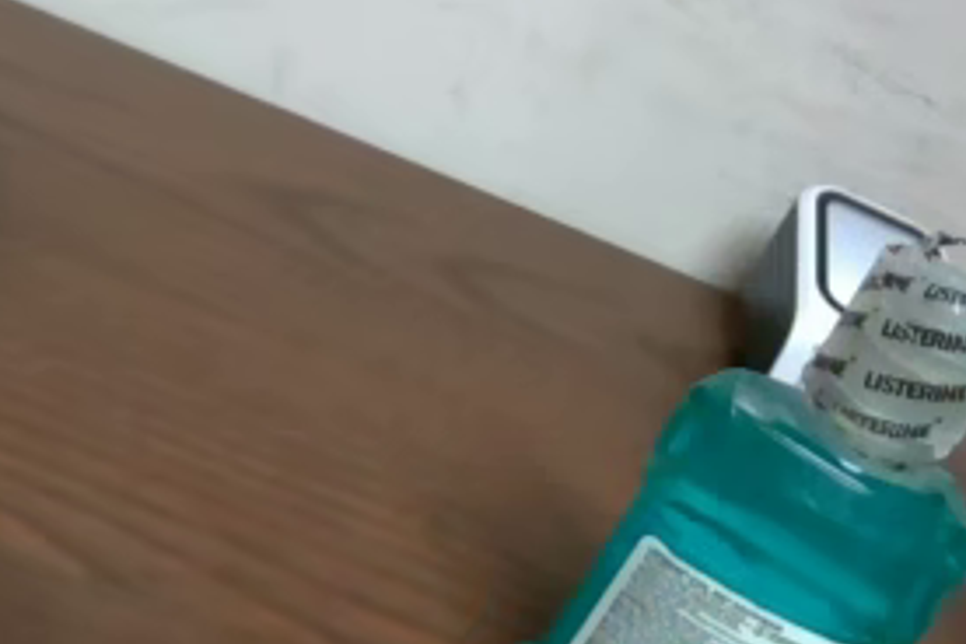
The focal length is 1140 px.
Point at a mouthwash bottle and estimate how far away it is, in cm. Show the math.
Location: (785, 561)
Opposite edges: (656, 444), (921, 633)
Size in pixels = sqrt((921 - 656)^2 + (633 - 444)^2) = 325 px
Actual size ≈ 7.2 cm
Distance = focal length * actual size / size in pixels = 1140 * 7.2 / 325 = 25.3 cm
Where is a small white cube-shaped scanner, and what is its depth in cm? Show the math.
Location: (831, 236)
Opposite edges: (744, 348), (872, 205)
Size in pixels = sqrt((872 - 744)^2 + (348 - 205)^2) = 192 px
Actual size ≈ 9.4 cm
Distance = focal length * actual size / size in pixels = 1140 * 9.4 / 192 = 55.8 cm
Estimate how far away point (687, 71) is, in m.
0.587
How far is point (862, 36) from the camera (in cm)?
57.6
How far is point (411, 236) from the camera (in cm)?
54.3
